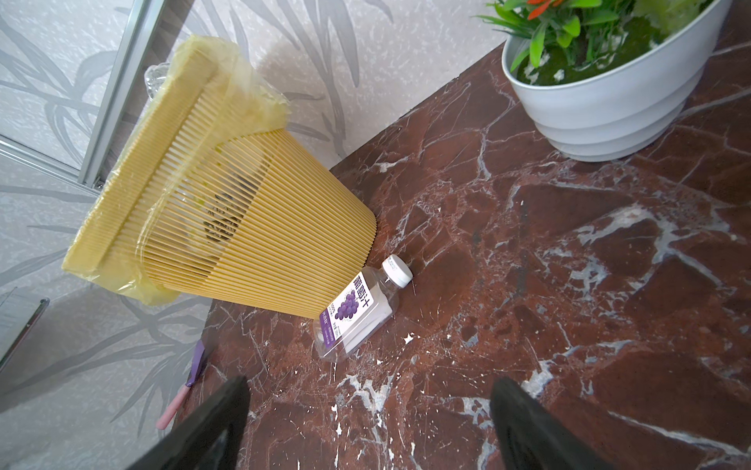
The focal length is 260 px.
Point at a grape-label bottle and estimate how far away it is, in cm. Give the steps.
Position in the image: (361, 309)
Edges: (318, 354), (404, 262)
Size in pixels = √((404 − 318)² + (354 − 262)²) = 126 px
True size ≈ 16.2 cm
Distance = focal length × true size / size in pixels = 260 × 16.2 / 126 = 33.4 cm
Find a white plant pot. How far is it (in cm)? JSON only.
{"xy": [600, 116], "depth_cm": 19.9}
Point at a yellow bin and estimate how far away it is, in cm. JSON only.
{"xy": [223, 216], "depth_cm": 27.0}
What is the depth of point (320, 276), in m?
0.373
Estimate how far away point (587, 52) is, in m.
0.207
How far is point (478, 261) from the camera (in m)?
0.300
